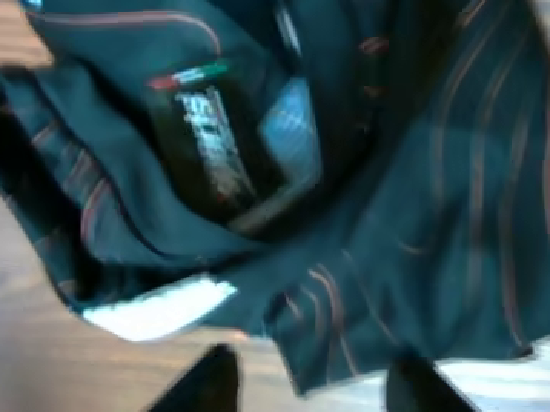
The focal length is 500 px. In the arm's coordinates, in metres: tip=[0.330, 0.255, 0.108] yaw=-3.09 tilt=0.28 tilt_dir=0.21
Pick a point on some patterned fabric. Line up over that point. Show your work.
Patterned fabric: at (446, 254)
Where the gripper would land: (388, 163)
Offset right in the image: about 0.025 m
Offset up in the image: about -0.037 m
Image right, in the arm's axes = (cos(yaw), sin(yaw)) = (cos(-3.09), sin(-3.09)) = (-0.999, -0.052)
Image up, in the arm's axes = (-sin(yaw), cos(yaw)) = (0.052, -0.999)
Move = offset right * image right + offset up * image up = 0.025 * (-0.999, -0.052) + (-0.037) * (0.052, -0.999) = (-0.027, 0.036) m
New position = tip + move = (0.330, 0.255) + (-0.027, 0.036) = (0.303, 0.291) m
Length of the move = sqrt((-0.027)^2 + 0.036^2) = 0.045 m
Already lined up (within 0.02 m)? 0.045 >= 0.02, so no
